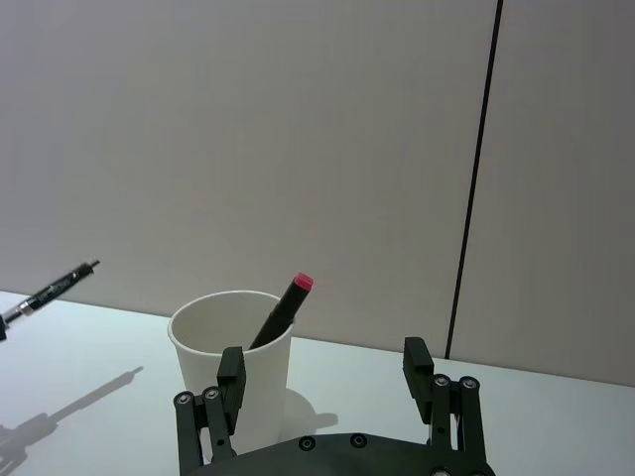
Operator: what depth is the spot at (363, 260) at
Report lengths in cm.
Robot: 39.9 centimetres
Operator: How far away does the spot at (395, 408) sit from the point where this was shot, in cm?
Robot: 35.4 centimetres
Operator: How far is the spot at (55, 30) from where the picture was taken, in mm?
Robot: 387 millimetres
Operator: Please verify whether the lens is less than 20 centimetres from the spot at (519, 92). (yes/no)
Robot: no
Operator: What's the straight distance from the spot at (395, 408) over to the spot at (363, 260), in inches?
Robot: 5.6 inches
